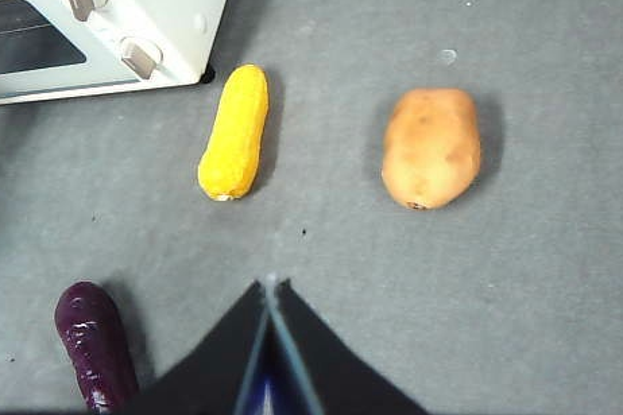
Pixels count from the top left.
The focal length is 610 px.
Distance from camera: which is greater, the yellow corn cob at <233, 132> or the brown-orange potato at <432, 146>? The yellow corn cob is further.
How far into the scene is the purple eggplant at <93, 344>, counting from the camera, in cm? I'd estimate 45.0 cm.
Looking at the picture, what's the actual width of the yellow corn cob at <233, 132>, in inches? Roughly 1.7 in.
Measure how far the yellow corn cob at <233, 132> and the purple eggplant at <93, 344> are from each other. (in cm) ~19.3 cm
